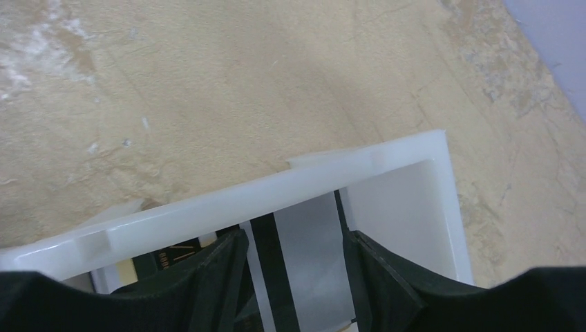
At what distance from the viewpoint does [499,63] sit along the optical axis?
26.3 centimetres

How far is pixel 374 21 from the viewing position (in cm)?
20.6

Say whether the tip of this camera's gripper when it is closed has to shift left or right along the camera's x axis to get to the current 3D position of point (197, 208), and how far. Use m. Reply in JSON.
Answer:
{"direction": "left", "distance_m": 0.029}

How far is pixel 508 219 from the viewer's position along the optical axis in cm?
26.5

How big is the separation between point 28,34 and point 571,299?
191 millimetres

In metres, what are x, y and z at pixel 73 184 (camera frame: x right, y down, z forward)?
(-0.103, 0.006, 0.135)

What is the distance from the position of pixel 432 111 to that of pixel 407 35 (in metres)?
0.06

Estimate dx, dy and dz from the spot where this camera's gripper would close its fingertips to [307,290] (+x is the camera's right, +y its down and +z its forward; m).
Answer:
(0.007, 0.043, 0.025)

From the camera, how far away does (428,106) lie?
226 mm

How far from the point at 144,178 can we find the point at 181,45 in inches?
2.79

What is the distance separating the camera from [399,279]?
0.08 meters

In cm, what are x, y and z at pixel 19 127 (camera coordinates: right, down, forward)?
(-12.0, -1.8, 12.8)

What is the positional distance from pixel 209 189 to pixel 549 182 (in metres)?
0.33

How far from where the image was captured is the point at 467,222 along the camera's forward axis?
243 mm

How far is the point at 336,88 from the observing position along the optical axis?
19.3cm

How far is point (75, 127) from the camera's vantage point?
13.6cm

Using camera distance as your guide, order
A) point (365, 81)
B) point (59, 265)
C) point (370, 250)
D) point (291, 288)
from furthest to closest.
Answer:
1. point (365, 81)
2. point (291, 288)
3. point (370, 250)
4. point (59, 265)

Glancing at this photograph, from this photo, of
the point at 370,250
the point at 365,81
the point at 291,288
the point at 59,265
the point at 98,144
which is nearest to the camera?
the point at 59,265

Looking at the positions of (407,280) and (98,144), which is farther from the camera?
(98,144)

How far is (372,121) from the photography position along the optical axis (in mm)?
204

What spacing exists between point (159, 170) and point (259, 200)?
0.262 feet

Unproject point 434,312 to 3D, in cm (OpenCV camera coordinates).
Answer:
(2.6, 2.7, 5.7)

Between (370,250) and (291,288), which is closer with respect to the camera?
(370,250)

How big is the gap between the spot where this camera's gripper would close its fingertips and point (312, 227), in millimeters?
28

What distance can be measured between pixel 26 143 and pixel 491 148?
31.2 cm

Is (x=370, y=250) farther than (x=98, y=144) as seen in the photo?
No

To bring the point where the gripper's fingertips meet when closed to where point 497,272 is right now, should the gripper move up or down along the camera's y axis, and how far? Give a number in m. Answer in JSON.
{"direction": "down", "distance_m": 0.063}
